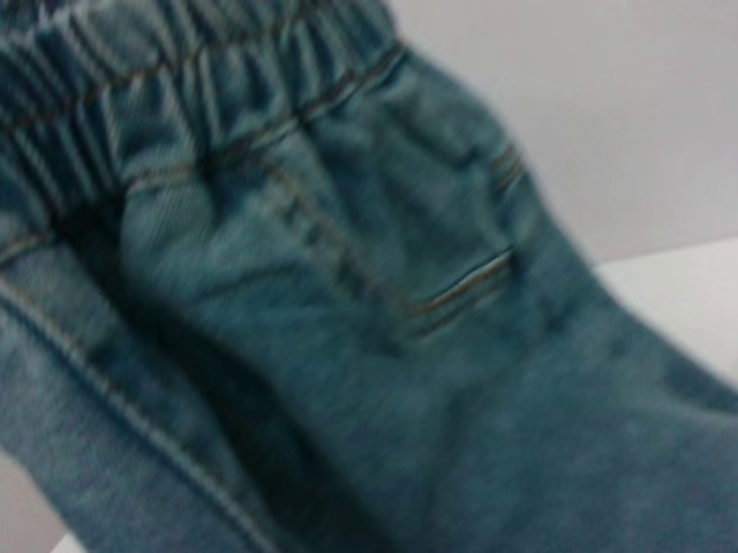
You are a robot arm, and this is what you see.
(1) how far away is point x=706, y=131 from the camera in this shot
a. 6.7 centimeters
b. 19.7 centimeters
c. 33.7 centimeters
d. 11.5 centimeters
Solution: c
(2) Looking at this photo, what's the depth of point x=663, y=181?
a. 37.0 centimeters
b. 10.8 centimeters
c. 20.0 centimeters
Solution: a
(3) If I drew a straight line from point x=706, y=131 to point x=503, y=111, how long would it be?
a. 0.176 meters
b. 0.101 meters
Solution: b
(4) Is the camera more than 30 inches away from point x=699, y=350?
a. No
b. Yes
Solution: a
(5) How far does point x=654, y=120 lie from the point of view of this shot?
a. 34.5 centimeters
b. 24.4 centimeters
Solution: a
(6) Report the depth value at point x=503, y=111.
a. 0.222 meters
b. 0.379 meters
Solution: b
